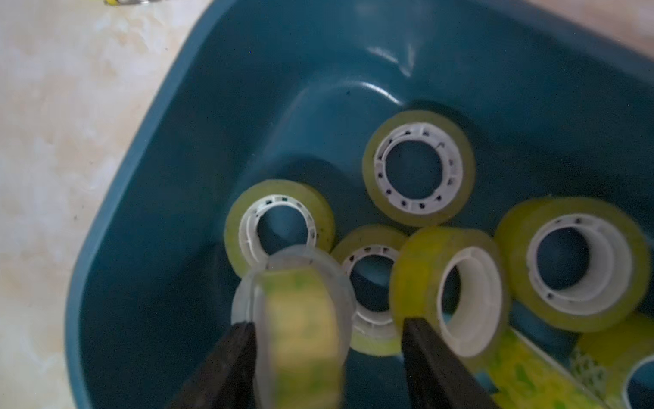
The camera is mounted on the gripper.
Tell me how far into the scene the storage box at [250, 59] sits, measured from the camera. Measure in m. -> 0.106 metres.
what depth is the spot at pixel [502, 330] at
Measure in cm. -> Depth: 11.2 centimetres.
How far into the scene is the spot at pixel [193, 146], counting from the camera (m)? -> It's 0.107 metres away.
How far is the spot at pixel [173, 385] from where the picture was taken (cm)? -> It's 11.2 centimetres away.
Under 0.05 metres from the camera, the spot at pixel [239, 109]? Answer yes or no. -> no
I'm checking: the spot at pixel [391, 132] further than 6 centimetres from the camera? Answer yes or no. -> yes
